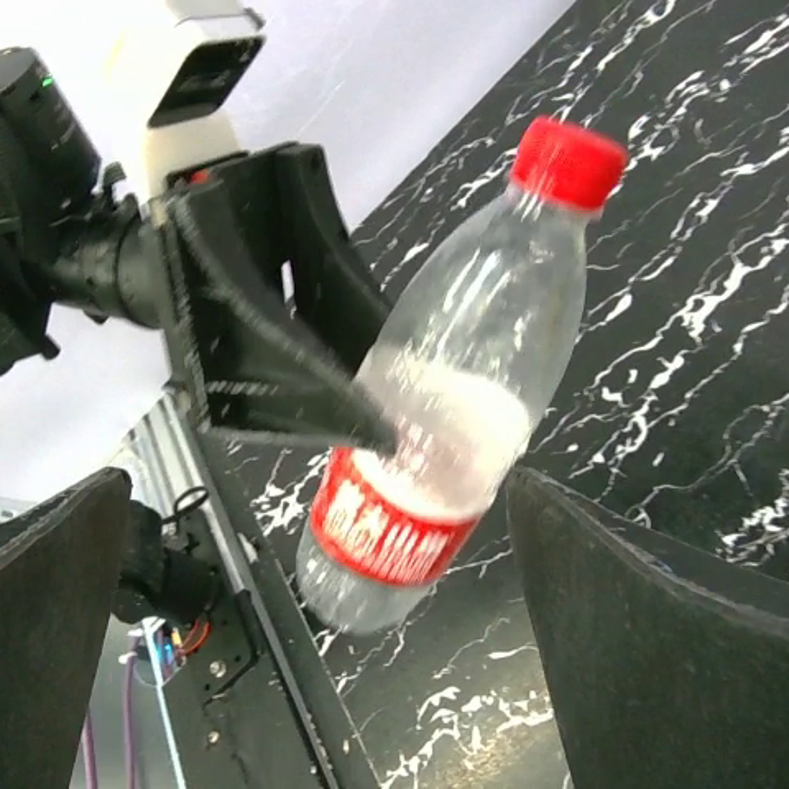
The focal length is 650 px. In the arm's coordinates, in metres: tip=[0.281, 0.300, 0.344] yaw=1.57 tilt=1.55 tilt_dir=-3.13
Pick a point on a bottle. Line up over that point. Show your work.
Bottle: pixel (466, 362)
Going straight down, the gripper lands at: (679, 729)
Offset right in the picture ≈ 0.018 m, after correcting for the viewing angle (in raw pixels, the point is left of the landing spot)
Offset up in the picture ≈ 0.071 m
Picture right, in the arm's axes = (cos(yaw), sin(yaw)) = (cos(1.57), sin(1.57)) = (0.001, 1.000)
Picture up, in the arm's axes = (-sin(yaw), cos(yaw)) = (-1.000, 0.001)
Move = offset right × picture right + offset up × picture up = 0.018 × (0.001, 1.000) + 0.071 × (-1.000, 0.001) = (-0.071, 0.018) m
New position = tip + move = (0.281, 0.300) + (-0.071, 0.018) = (0.210, 0.318) m
Length of the move = √((-0.071)² + 0.018²) = 0.073 m
Lined up to begin with (within 0.02 m)? 0.073 ≥ 0.02, so no
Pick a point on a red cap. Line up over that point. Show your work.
Red cap: pixel (572, 165)
Going straight down, the gripper lands at: (679, 729)
Offset right in the picture ≈ 0.075 m, after correcting for the viewing angle (in raw pixels, the point is left of the landing spot)
Offset up in the picture ≈ 0.092 m
Picture right, in the arm's axes = (cos(yaw), sin(yaw)) = (cos(1.57), sin(1.57)) = (0.001, 1.000)
Picture up, in the arm's axes = (-sin(yaw), cos(yaw)) = (-1.000, 0.001)
Move = offset right × picture right + offset up × picture up = 0.075 × (0.001, 1.000) + 0.092 × (-1.000, 0.001) = (-0.092, 0.075) m
New position = tip + move = (0.281, 0.300) + (-0.092, 0.075) = (0.189, 0.375) m
Length of the move = √((-0.092)² + 0.075²) = 0.119 m
Lined up to begin with (within 0.02 m)? 0.119 ≥ 0.02, so no
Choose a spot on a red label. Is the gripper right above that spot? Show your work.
Red label: pixel (396, 546)
Going straight down, the gripper lands at: (679, 729)
Offset right in the picture ≈ -0.041 m
Offset up in the picture ≈ 0.036 m
Picture right, in the arm's axes = (cos(yaw), sin(yaw)) = (cos(1.57), sin(1.57)) = (0.001, 1.000)
Picture up, in the arm's axes = (-sin(yaw), cos(yaw)) = (-1.000, 0.001)
Move = offset right × picture right + offset up × picture up = -0.041 × (0.001, 1.000) + 0.036 × (-1.000, 0.001) = (-0.036, -0.041) m
New position = tip + move = (0.281, 0.300) + (-0.036, -0.041) = (0.245, 0.259) m
Length of the move = √((-0.036)² + (-0.041)²) = 0.055 m
Lined up (within 0.02 m)? 0.055 ≥ 0.02, so no
